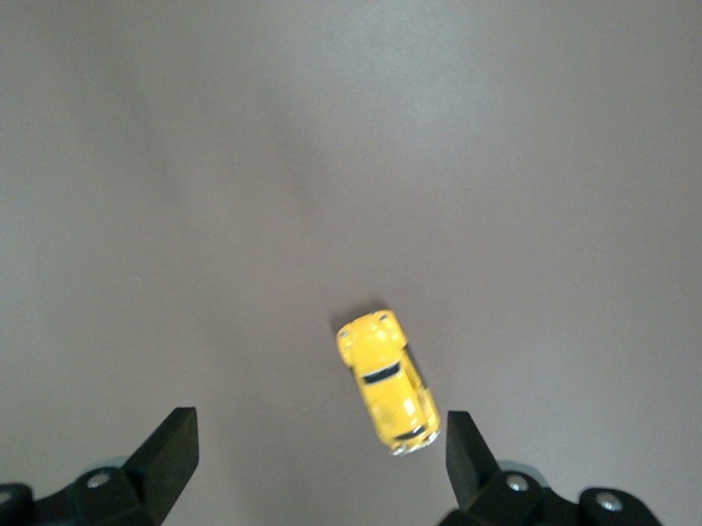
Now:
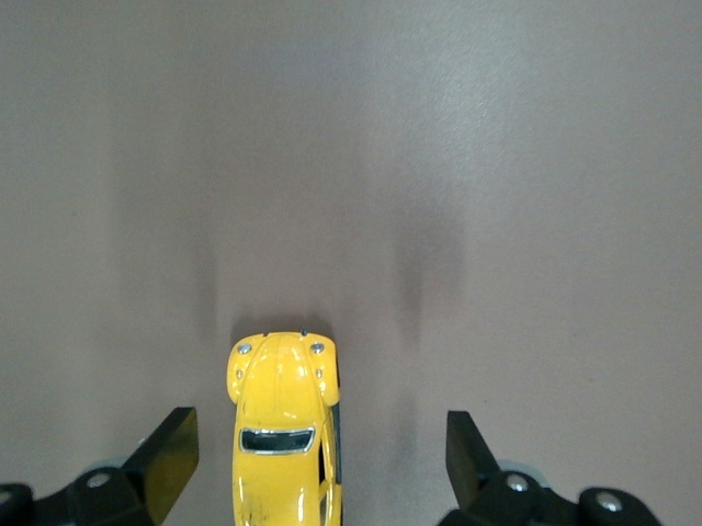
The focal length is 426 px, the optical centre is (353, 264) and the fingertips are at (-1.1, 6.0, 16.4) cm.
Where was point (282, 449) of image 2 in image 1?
[386, 377]
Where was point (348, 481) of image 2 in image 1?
[432, 384]
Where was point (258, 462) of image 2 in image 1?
[377, 388]
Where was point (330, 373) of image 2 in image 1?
[396, 328]
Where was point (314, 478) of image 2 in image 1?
[409, 386]
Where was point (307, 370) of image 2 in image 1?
[383, 332]
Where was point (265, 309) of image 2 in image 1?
[344, 307]
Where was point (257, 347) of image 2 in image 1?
[350, 331]
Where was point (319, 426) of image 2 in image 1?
[401, 359]
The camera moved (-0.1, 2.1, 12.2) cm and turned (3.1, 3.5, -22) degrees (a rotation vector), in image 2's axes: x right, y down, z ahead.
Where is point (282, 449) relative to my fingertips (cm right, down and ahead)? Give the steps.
Same point in image 1: (386, 377)
Lens distortion: small
Without the rotation = (386, 377) rotated by (-3.1, -3.5, 22) degrees = (311, 401)
Shift in y = 401 − 449 = -48 px
Pixels from centre = 401 − 264 = 137 px
Depth = (focal length × move down − pixels from centre × move ahead) ÷ shift = (426 × 2.1 − 137 × 12.2) ÷ (-48) = (894.6 − 1671.4) ÷ (-48) = -776.8 ÷ (-48) = 16.2 cm
Right of the camera = (x − centre x) × depth ÷ focal length = (282 − 353) × 16.2 ÷ 426 = -2.7 cm
Down from the camera = (y − centre y) × depth ÷ focal length = (449 − 264) × 16.2 ÷ 426 = 7.0 cm
Offset = (right, down, depth) − fingertips = (-2.7, 7.0, 16.2) − (-1.1, 6.0, 16.4) = (-1.6, 1.0, -0.2) cm
Between the fingers? maybe
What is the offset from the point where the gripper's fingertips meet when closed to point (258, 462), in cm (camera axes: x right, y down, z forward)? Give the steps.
Same point in image 1: (377, 388)
Lens distortion: small
Without the rotation = (377, 388) rotated by (-3.1, -3.5, 22) degrees = (298, 408)
Shift in y = 408 − 462 = -54 px
Pixels from centre = 408 − 264 = 144 px
Depth = (focal length × move down − pixels from centre × move ahead) ÷ shift = (426 × 2.1 − 144 × 12.2) ÷ (-54) = (894.6 − 1756.8) ÷ (-54) = -862.2 ÷ (-54) = 16.0 cm
Right of the camera = (x − centre x) × depth ÷ focal length = (258 − 353) × 16.0 ÷ 426 = -3.6 cm
Down from the camera = (y − centre y) × depth ÷ focal length = (462 − 264) × 16.0 ÷ 426 = 7.4 cm
Offset = (right, down, depth) − fingertips = (-3.6, 7.4, 16.0) − (-1.1, 6.0, 16.4) = (-2.5, 1.4, -0.4) cm
Between the fingers? maybe
